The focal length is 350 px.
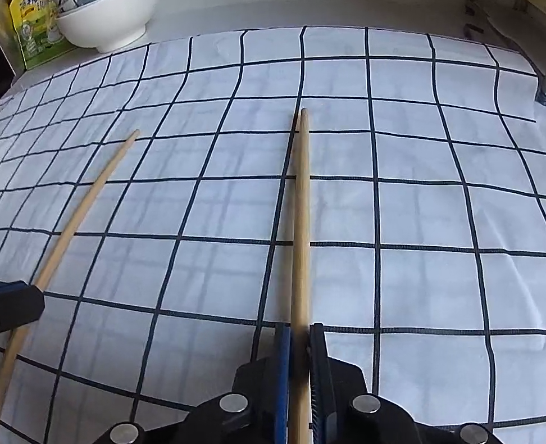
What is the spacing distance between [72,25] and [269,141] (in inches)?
11.93

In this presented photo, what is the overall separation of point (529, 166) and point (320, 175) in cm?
12.7

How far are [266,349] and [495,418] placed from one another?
0.09m

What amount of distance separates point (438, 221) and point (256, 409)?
0.391 feet

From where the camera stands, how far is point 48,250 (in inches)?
6.86

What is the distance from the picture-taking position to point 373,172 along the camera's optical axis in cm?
17.1

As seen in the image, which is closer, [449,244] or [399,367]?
[399,367]

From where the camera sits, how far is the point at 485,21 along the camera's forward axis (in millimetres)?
299

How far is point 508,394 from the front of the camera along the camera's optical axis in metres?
0.10

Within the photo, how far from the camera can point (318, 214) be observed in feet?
0.53

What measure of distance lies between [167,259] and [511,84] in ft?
0.81

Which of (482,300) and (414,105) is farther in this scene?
(414,105)

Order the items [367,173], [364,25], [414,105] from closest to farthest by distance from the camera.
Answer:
[367,173], [414,105], [364,25]

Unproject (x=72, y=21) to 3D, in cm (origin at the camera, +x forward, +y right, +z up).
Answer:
(28.9, -22.4, 22.7)

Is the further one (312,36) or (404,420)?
(312,36)

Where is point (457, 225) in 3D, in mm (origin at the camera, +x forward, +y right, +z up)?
(145, 86, 0)

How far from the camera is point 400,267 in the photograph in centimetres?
13.8

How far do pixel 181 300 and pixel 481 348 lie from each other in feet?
0.42

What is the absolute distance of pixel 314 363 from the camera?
0.09 m

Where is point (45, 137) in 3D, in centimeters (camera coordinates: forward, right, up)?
(25.3, -20.2, 7.9)

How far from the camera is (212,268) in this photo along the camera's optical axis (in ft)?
0.50

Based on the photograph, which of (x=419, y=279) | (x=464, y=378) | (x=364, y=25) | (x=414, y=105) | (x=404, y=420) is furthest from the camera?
(x=364, y=25)

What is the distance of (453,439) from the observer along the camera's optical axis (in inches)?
2.27
